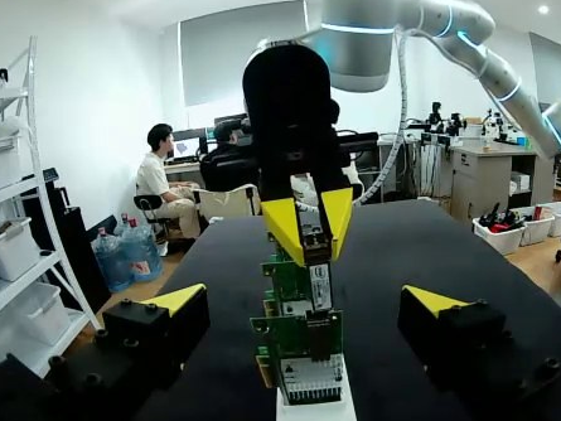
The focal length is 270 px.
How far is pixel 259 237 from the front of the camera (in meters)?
0.67

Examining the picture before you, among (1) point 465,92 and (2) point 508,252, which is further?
(1) point 465,92

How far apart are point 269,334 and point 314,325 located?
3.3 centimetres

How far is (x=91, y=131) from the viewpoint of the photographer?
197.6 cm

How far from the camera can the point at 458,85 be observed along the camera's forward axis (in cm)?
251.5

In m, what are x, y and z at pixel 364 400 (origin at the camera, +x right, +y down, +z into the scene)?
(0.085, 0.207, 0.222)

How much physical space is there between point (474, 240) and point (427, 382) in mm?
386

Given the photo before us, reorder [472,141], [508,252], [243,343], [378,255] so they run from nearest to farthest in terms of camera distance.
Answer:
[243,343]
[378,255]
[508,252]
[472,141]

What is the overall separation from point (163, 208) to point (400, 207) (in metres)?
1.90

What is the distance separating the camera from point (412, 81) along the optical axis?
2.64 meters

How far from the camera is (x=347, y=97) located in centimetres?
281.1

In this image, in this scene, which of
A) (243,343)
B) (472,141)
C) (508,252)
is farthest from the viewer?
(472,141)

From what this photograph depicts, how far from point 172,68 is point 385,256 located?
11.710 ft

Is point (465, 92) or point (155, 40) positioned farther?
point (155, 40)

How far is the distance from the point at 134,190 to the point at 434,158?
3.23 m

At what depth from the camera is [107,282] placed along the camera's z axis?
1.71 m

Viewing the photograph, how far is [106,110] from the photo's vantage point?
7.042 feet

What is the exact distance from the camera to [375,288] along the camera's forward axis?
412mm

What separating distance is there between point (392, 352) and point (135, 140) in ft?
10.43

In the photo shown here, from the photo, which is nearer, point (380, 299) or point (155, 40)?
point (380, 299)

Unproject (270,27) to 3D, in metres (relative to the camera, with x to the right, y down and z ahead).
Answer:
(-0.165, -2.183, 2.631)

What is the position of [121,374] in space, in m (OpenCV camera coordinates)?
(-0.043, 0.044, 0.051)

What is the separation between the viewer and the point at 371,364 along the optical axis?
267mm
